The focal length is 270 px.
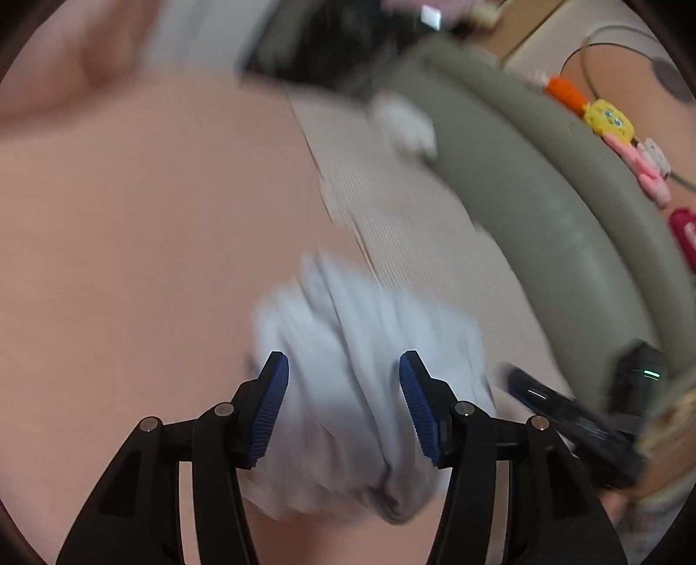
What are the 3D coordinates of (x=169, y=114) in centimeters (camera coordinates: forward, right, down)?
(39.7, -37.3, -37.9)

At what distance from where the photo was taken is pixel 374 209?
512 mm

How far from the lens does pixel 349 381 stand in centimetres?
15.7

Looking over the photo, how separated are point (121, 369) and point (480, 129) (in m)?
0.991

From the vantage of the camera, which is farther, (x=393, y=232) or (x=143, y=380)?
(x=393, y=232)

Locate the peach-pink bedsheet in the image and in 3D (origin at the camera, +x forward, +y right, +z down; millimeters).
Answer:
[131, 260], at (227, -232, -32)

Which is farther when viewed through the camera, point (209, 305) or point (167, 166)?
point (167, 166)

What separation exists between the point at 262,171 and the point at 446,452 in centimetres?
48.9

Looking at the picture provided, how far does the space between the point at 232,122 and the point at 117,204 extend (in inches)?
14.65

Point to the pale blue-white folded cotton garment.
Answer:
[361,391]

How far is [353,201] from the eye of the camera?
0.501 m

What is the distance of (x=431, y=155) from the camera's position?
2.431ft

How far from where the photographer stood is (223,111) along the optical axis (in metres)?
0.506

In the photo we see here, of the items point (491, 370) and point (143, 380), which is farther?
point (491, 370)

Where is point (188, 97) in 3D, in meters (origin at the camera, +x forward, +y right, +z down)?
(0.474, -0.397, -0.497)

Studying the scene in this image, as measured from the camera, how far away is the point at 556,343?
1.679 ft

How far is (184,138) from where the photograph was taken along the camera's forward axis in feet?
1.248

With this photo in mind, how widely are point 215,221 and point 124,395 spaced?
243 millimetres

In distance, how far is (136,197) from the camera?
0.266m
